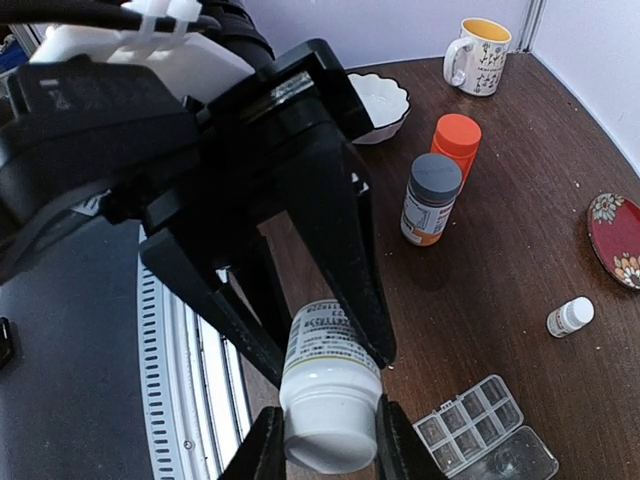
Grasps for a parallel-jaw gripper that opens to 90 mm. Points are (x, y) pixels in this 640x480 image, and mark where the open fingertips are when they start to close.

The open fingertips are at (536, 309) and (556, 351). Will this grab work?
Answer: No

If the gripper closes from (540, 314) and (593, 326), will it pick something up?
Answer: Yes

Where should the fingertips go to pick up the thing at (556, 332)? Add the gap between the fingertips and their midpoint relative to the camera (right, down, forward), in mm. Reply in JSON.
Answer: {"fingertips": [[559, 298], [577, 339]], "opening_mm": 53, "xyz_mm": [273, 91, 305]}

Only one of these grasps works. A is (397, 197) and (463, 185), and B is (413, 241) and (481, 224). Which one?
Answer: A

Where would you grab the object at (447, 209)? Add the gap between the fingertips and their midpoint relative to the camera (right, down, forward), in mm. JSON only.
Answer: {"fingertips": [[398, 181], [465, 202]], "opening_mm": 74, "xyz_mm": [111, -47, 339]}

